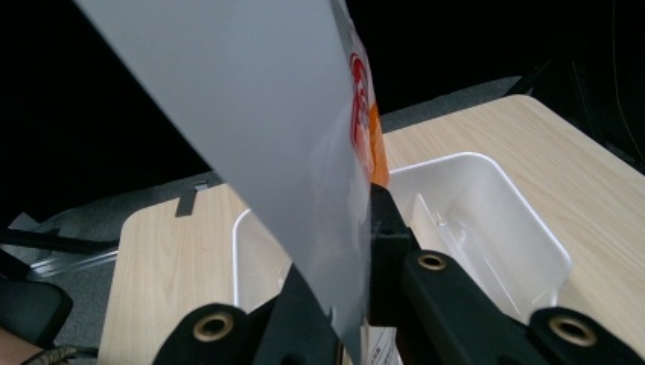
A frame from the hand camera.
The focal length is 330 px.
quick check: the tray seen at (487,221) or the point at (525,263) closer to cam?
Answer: The point at (525,263).
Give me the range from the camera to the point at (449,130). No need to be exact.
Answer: 459 mm.
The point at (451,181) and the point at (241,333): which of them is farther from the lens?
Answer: The point at (451,181).
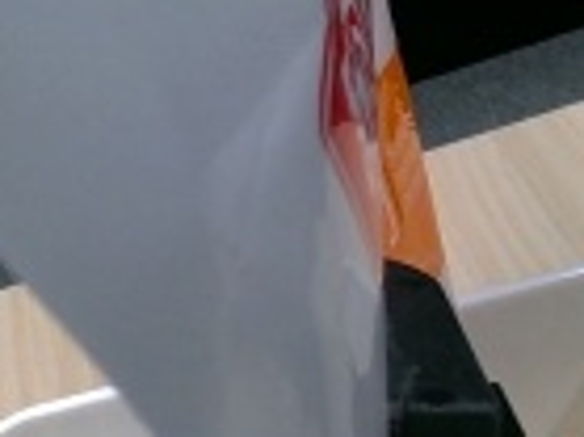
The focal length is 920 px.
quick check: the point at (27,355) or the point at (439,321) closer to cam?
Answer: The point at (439,321).
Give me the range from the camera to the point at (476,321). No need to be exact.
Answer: 231 mm.
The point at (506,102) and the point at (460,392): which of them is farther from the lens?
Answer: The point at (506,102).
